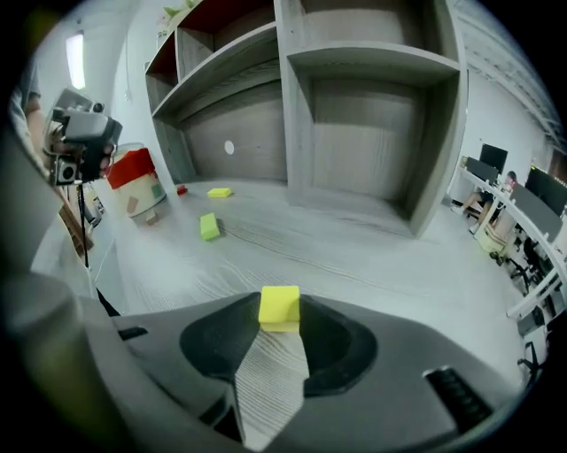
<question>Depth estimate for the surface at <232, 291>, please. Reply in plain English.</question>
<answer>It's 5.7 in away.</answer>
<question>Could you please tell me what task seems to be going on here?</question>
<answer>Small coloured blocks seem to be getting picked up from a table.</answer>
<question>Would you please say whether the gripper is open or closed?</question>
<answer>Closed on an object</answer>
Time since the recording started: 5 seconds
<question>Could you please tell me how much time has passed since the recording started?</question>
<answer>5 seconds</answer>
<question>How far away does the surface at <192, 216> sit from the point where this was shot? Reply in plain English.</question>
<answer>11.1 in, roughly.</answer>
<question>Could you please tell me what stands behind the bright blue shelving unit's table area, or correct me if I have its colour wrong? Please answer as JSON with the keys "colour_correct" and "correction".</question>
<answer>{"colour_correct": false, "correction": "The shelving unit is grey, not bright blue."}</answer>
<question>How far into the scene is the yellow block near <279, 307>, counting from the camera? Reply in plain English.</question>
<answer>Somewhere near 4.1 in.</answer>
